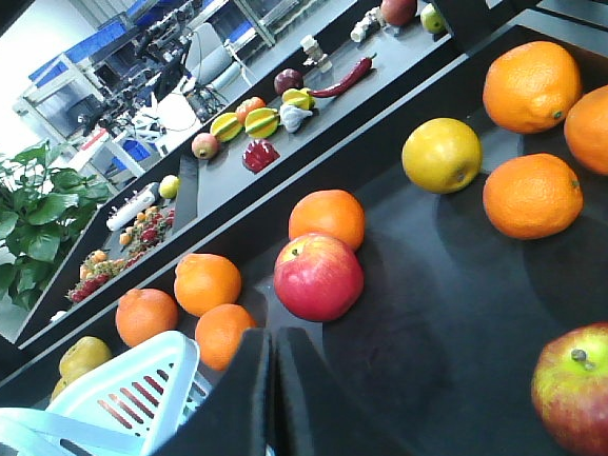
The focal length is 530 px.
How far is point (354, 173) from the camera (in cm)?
75.5
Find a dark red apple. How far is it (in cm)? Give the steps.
Pixel: (317, 269)
Opposite edges: (274, 278), (363, 278)
Span in the image = 363 − 274 = 89 px
True span ≈ 9.4 cm
Depth = focal length × true span / span in the image = 530 × 9.4 / 89 = 56.0 cm
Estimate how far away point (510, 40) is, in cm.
65.5
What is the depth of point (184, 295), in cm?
73.3
